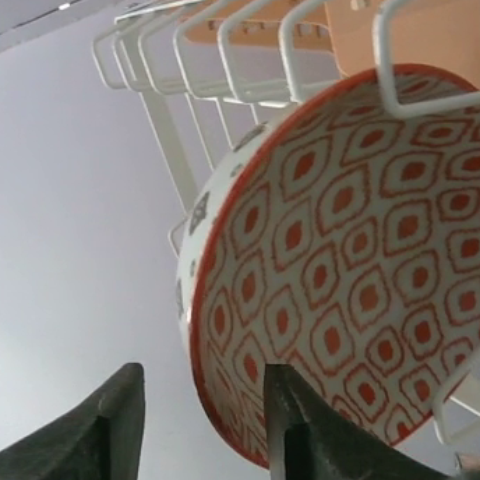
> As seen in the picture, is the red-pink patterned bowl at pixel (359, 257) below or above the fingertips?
above
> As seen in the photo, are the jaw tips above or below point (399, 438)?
above
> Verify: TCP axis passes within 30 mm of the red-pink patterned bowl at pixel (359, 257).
no
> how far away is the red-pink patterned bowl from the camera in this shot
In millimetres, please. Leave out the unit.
183
